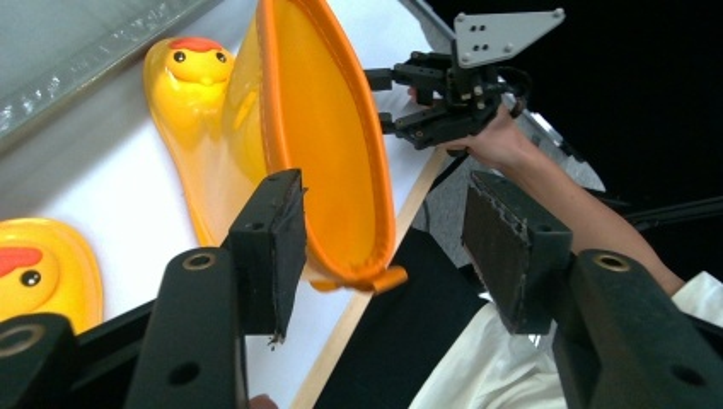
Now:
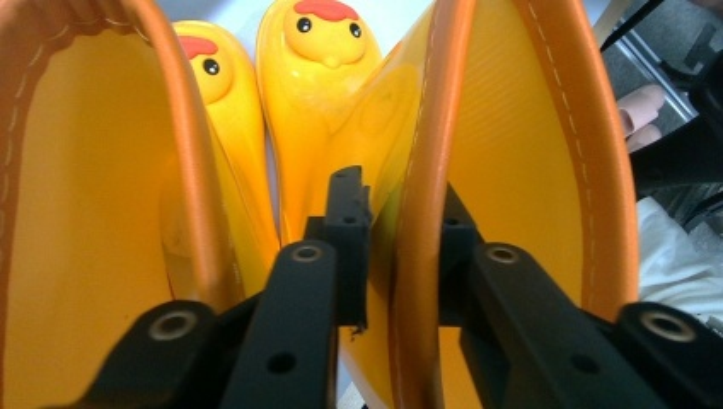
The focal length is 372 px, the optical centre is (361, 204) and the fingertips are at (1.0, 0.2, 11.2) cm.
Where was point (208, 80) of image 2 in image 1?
[25, 296]
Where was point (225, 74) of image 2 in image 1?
[49, 281]
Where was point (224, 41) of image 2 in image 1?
[55, 238]
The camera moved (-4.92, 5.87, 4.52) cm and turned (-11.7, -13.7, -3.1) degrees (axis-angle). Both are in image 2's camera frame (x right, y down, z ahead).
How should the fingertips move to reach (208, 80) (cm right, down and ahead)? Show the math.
Match in image 1: (25, 296)
Lens distortion: small
Corrected for the turn = (25, 296) rotated by (11.7, 13.7, 3.1) degrees = (163, 197)
Shift in y = 197 - 80 = 117 px
Pixels from centre = 197 - 204 = -7 px
Depth = (focal length * move down - pixels from centre * move ahead) / shift = (372 * 5.87 - (-7) * 4.52) / 117 = (2183.64 - (-31.64)) / 117 = 2215.28 / 117 = 18.9 cm
Right of the camera = (x - centre x) * depth / focal length = (208 - 361) * 18.9 / 372 = -7.8 cm
Down from the camera = (y - centre y) * depth / focal length = (80 - 204) * 18.9 / 372 = -6.3 cm
From the fingertips = (right, down, depth) - fingertips = (-7.8, -6.3, 18.9) - (1.0, 0.2, 11.2) = (-8.8, -6.5, 7.7) cm
Between the fingers? no
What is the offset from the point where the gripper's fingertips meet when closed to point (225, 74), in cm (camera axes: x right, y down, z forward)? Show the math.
Match in image 1: (49, 281)
Lens distortion: small
Corrected for the turn = (49, 281) rotated by (11.7, 13.7, 3.1) degrees = (179, 186)
Shift in y = 186 - 74 = 112 px
Pixels from centre = 186 - 204 = -18 px
Depth = (focal length * move down - pixels from centre * move ahead) / shift = (372 * 5.87 - (-18) * 4.52) / 112 = (2183.64 - (-81.36)) / 112 = 2265 / 112 = 20.2 cm
Right of the camera = (x - centre x) * depth / focal length = (225 - 361) * 20.2 / 372 = -7.4 cm
Down from the camera = (y - centre y) * depth / focal length = (74 - 204) * 20.2 / 372 = -7.1 cm
From the fingertips = (right, down, depth) - fingertips = (-7.4, -7.1, 20.2) - (1.0, 0.2, 11.2) = (-8.4, -7.3, 9.0) cm
Between the fingers? no
